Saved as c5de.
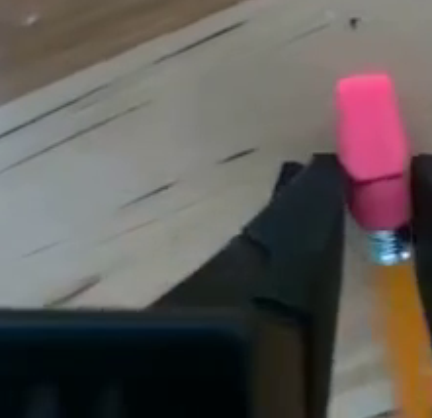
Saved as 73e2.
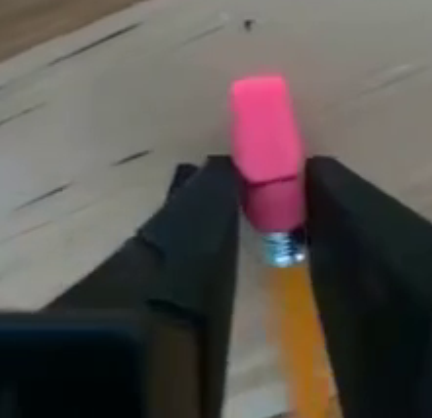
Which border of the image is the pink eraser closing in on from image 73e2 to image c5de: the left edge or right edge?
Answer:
right edge
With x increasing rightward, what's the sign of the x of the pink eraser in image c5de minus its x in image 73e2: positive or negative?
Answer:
positive
